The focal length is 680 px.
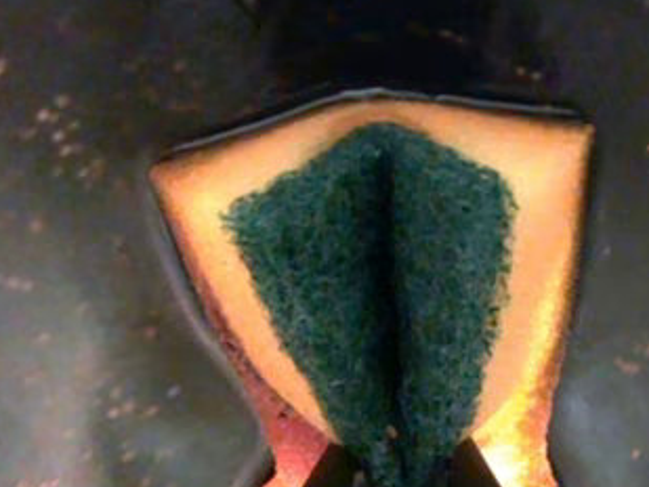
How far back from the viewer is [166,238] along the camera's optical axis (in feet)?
0.335

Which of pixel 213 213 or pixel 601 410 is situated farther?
pixel 601 410

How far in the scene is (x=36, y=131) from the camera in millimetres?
100

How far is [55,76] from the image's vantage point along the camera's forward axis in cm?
9.7

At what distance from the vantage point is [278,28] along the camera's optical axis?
91mm

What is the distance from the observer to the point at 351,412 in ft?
0.271

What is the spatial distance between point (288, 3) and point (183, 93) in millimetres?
19

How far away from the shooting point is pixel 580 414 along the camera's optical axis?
0.110 metres

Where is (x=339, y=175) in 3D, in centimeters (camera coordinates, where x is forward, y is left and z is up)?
(7.9, -0.2, 0.8)

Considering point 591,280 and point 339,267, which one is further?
point 591,280

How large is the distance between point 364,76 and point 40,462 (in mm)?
82

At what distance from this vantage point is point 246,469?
11.6cm

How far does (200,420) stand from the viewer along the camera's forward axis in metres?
0.114

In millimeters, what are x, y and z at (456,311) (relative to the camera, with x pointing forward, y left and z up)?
(79, -16, -8)

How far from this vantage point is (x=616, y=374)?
107 mm

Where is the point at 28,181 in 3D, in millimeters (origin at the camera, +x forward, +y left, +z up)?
(103, 42, 9)

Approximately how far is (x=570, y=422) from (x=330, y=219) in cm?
6.0

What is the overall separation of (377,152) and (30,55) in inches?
2.02

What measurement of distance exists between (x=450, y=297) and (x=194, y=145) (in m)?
0.041

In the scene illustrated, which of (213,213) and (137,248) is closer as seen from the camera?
(213,213)
